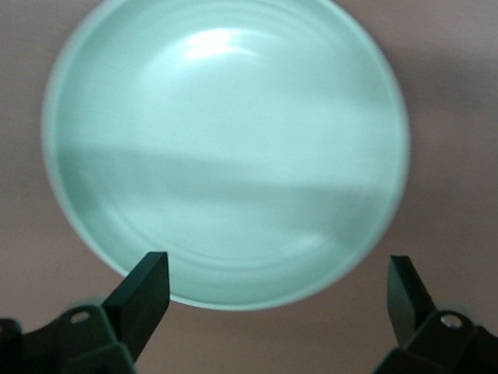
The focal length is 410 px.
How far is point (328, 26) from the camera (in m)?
0.219
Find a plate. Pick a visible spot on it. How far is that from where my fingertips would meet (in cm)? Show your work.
Where the fingertips would meet: at (278, 280), depth ≈ 16.4 cm
Plate: at (224, 118), depth ≈ 24.3 cm
Forward = object depth - fingertip depth = 24.3 - 16.4 = 7.9 cm
Right of the fingertips ≈ -3.7 cm
Down from the fingertips ≈ -6.8 cm
Total distance = √(forward² + right² + down²) = √(7.9² + (-3.7)² + (-6.8)²) = 11.1 cm
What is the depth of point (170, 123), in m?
0.243
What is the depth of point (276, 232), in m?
0.260
